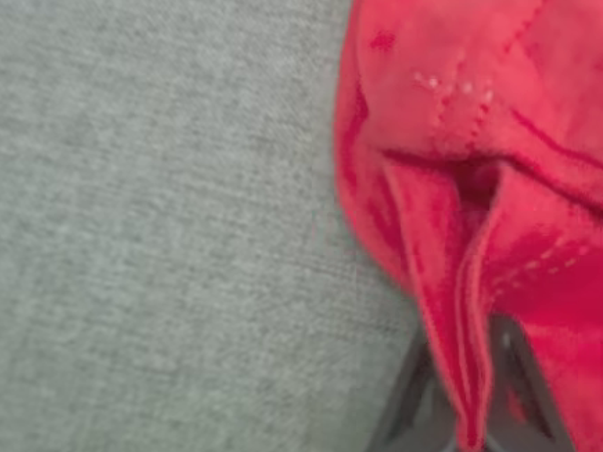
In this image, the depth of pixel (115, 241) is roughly 11.6 cm.
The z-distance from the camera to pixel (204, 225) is 11.7 cm.
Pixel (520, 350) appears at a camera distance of 8.7 cm.
